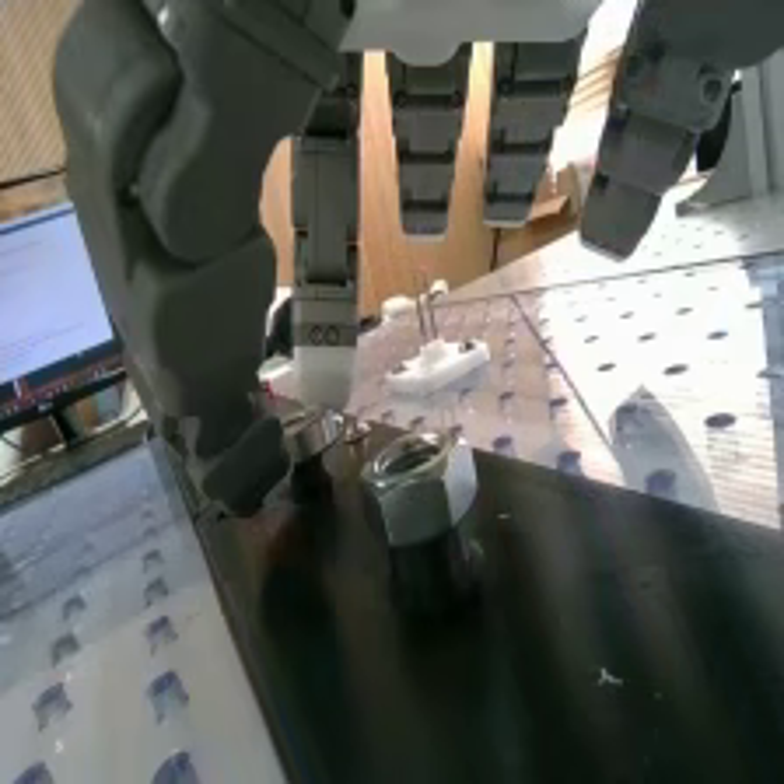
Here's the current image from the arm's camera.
**Question:** is the hex nut @ <418, 488> thinner than 30 mm across
Reply YES or NO.
**Answer:** YES.

